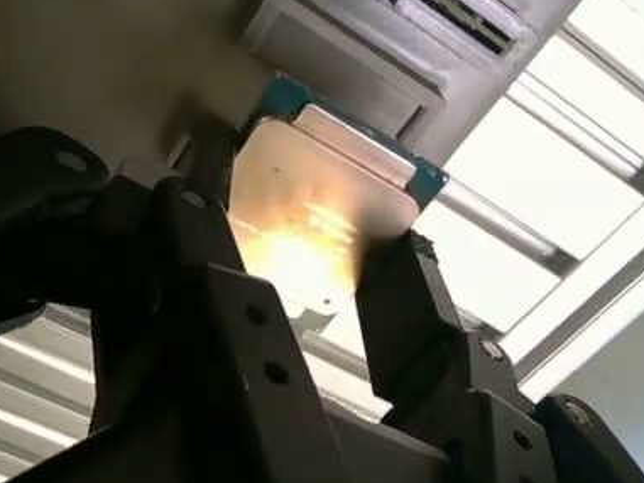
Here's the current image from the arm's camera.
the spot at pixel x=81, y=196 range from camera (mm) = 106
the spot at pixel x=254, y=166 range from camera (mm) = 140
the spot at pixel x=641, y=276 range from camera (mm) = 248
